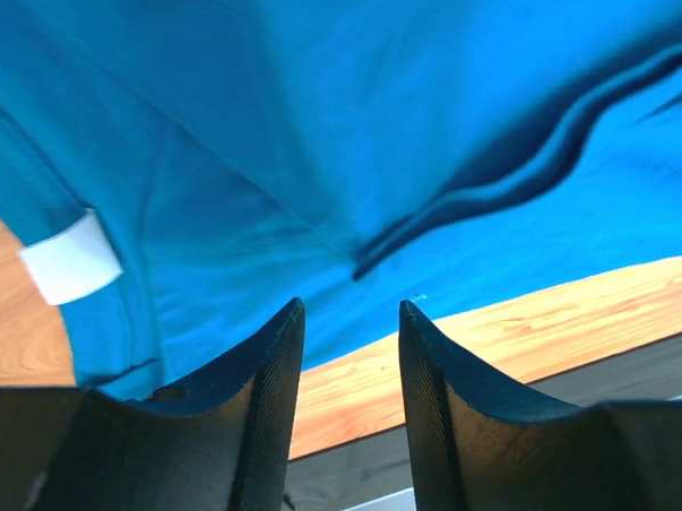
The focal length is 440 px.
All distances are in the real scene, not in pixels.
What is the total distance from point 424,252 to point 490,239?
0.108ft

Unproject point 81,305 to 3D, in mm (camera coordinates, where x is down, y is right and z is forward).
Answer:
(18, -94, 161)

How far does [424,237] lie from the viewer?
0.159 metres

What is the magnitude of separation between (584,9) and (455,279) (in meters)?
0.111

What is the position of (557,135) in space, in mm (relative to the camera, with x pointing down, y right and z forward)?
(-40, 71, 142)

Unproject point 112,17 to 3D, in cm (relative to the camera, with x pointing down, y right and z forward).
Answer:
(-5.6, -5.3, 10.3)

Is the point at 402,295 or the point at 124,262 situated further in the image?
the point at 402,295

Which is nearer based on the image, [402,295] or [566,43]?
[566,43]

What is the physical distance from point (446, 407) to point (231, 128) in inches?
3.69

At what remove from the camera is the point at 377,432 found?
1.001 ft

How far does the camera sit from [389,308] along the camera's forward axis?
0.643 ft

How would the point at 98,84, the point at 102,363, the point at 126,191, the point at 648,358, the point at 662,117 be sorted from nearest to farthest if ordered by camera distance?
1. the point at 98,84
2. the point at 126,191
3. the point at 662,117
4. the point at 102,363
5. the point at 648,358

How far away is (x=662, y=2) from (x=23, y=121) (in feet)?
0.598

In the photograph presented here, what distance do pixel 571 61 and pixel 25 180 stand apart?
165 millimetres

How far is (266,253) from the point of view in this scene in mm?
158

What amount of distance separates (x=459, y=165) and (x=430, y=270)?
52 mm

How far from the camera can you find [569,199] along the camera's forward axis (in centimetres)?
17.6

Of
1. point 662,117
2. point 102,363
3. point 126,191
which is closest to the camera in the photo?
point 126,191

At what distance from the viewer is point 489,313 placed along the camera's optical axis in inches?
9.22

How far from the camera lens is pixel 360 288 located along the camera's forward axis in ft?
0.596

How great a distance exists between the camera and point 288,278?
0.553 feet

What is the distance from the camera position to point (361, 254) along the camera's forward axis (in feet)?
0.542

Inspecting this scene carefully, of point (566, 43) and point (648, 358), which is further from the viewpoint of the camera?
point (648, 358)
